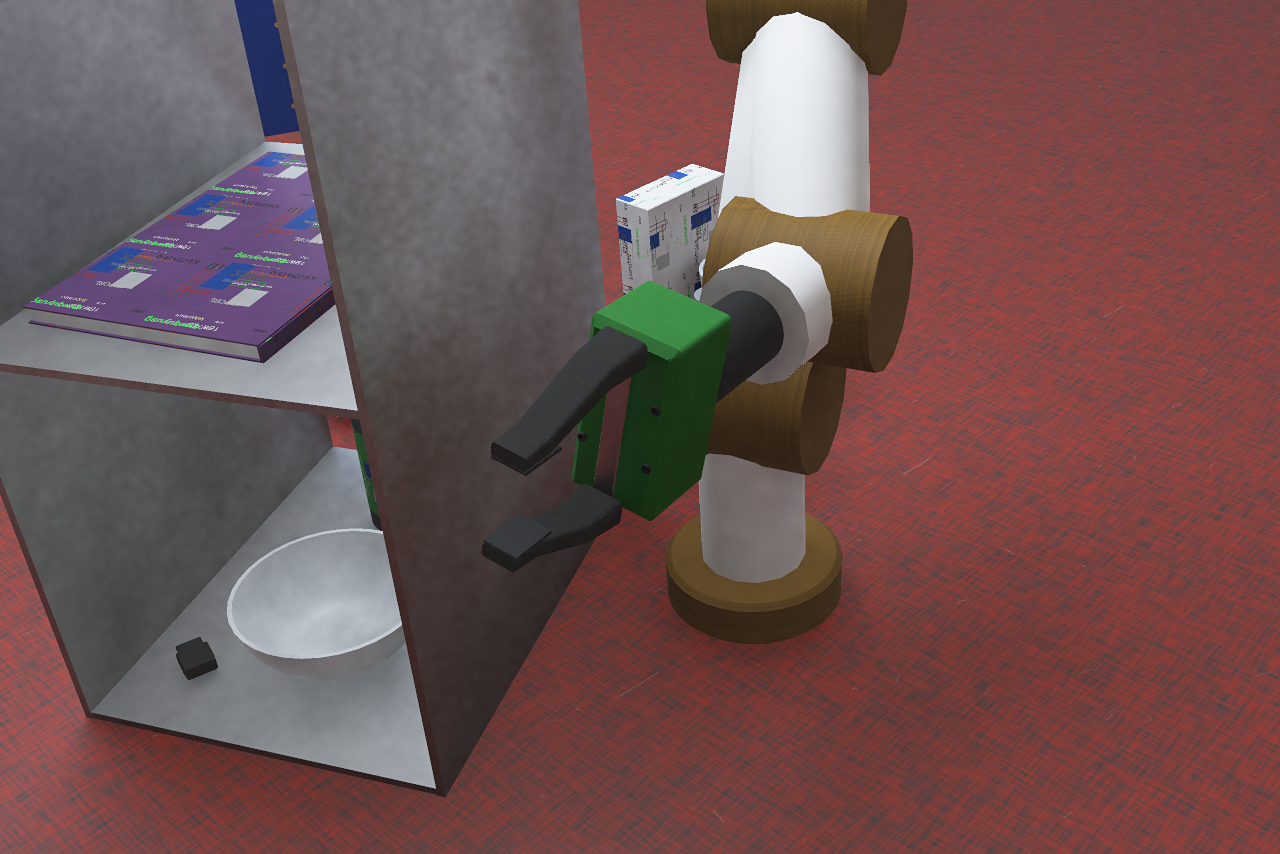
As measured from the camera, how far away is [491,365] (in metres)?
0.818

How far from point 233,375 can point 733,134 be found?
338 millimetres

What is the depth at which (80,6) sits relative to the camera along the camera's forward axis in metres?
0.819

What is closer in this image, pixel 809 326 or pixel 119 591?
pixel 809 326

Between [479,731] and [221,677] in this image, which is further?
[221,677]

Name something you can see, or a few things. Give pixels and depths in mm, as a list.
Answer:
- plug [195, 658]: 929 mm

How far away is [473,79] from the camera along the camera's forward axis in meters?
0.750

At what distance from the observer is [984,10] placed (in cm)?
205.2

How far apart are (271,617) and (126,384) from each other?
265mm

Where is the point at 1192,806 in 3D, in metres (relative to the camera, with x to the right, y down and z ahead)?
(0.313, 0.215, 0.788)

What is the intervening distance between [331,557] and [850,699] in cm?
37.1

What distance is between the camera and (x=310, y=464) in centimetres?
112.6

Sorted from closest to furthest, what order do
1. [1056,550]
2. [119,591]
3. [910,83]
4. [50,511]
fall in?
[50,511], [119,591], [1056,550], [910,83]

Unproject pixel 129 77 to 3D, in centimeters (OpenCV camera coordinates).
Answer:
(-31.8, -21.8, 86.7)

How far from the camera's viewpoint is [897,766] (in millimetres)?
828

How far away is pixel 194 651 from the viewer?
36.82 inches

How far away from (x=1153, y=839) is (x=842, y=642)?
23.0 cm

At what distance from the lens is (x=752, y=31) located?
2.750 ft
